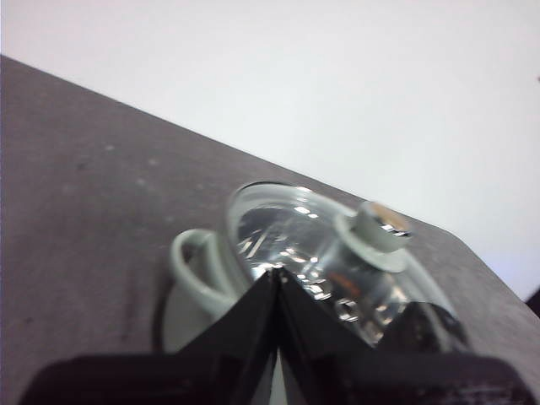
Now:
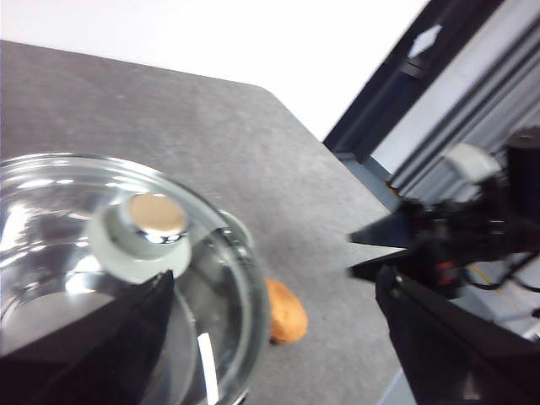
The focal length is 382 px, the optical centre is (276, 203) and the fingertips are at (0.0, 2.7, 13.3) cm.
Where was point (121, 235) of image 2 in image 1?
[360, 224]
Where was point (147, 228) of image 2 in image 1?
[383, 222]
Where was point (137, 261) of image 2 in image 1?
[371, 248]
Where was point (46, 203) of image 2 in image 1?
[299, 225]
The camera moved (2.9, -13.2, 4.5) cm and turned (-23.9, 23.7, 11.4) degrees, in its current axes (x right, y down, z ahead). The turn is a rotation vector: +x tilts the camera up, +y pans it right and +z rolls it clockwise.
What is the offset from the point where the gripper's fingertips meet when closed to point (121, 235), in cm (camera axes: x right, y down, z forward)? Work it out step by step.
Match in image 1: (360, 224)
Lens distortion: small
With the camera's turn undone = (360, 224) rotated by (23.9, -23.7, -11.4) degrees = (184, 55)
Disparity in y = 55 - 235 = -180 px
Pixels from centre = 55 - 203 = -148 px
Depth = (focal length · move down - pixels from centre · move ahead) / disparity = (382 · (-13.2) - (-148) · 4.5) / (-180) = (-5042.4 - (-666)) / (-180) = -4376.4 / (-180) = 24.3 cm
Right of the camera = (x - centre x) · depth / focal length = (121 - 276) · 24.3 / 382 = -9.9 cm
Down from the camera = (y - centre y) · depth / focal length = (235 - 203) · 24.3 / 382 = 2.0 cm
Offset = (right, down, depth) - fingertips = (-9.9, 2.0, 24.3) - (0.0, 2.7, 13.3) = (-9.9, -0.7, 11.0) cm
Would the fingertips close on that exact spot? no
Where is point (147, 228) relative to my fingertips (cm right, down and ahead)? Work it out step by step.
Match in image 1: (383, 222)
Lens distortion: small
With the camera's turn undone = (383, 222) rotated by (23.9, -23.7, -11.4) degrees = (207, 50)
Disparity in y = 50 - 228 = -178 px
Pixels from centre = 50 - 203 = -153 px
Depth = (focal length · move down - pixels from centre · move ahead) / disparity = (382 · (-13.2) - (-153) · 4.5) / (-178) = (-5042.4 - (-688.5)) / (-178) = -4353.9 / (-178) = 24.5 cm
Right of the camera = (x - centre x) · depth / focal length = (147 - 276) · 24.5 / 382 = -8.3 cm
Down from the camera = (y - centre y) · depth / focal length = (228 - 203) · 24.5 / 382 = 1.6 cm
Offset = (right, down, depth) - fingertips = (-8.3, 1.6, 24.5) - (0.0, 2.7, 13.3) = (-8.3, -1.1, 11.2) cm
Would the fingertips close on that exact spot? no
